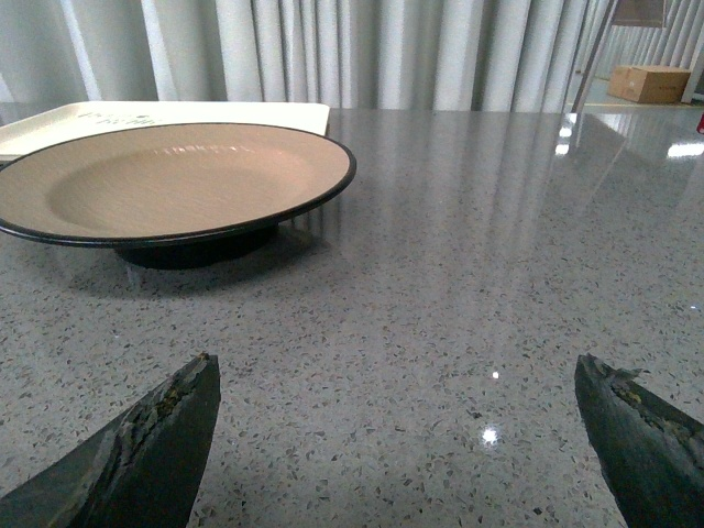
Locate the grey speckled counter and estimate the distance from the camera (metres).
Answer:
[462,275], 0.267 metres

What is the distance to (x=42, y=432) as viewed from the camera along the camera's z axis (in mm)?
161

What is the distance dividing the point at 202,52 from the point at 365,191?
47.7 cm

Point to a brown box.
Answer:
(656, 81)

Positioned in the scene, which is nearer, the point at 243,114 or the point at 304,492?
the point at 304,492

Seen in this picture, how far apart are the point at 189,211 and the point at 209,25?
52.0 centimetres

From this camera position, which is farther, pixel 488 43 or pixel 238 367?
pixel 488 43

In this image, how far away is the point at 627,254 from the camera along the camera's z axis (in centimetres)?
29.4

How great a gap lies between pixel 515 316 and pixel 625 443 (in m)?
0.151

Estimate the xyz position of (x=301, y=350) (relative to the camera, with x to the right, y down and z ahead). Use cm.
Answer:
(-2.3, 3.8, 20.4)

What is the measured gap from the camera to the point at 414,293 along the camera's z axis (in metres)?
0.248

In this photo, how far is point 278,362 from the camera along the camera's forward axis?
0.196m

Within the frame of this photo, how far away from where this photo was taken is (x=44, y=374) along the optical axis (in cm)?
18.7

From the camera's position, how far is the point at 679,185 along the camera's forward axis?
0.418m

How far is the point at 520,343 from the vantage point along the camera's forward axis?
21.1 cm

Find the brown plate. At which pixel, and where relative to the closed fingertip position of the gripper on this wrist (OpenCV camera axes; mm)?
(165,183), offset (-151, -88, 233)

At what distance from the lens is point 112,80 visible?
0.699 meters

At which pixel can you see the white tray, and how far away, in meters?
(221, 113), 0.622 meters

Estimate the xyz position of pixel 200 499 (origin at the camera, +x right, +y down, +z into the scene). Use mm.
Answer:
(-49, 74, 139)

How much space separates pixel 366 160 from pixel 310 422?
1.151 feet

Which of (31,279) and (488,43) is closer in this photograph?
(31,279)
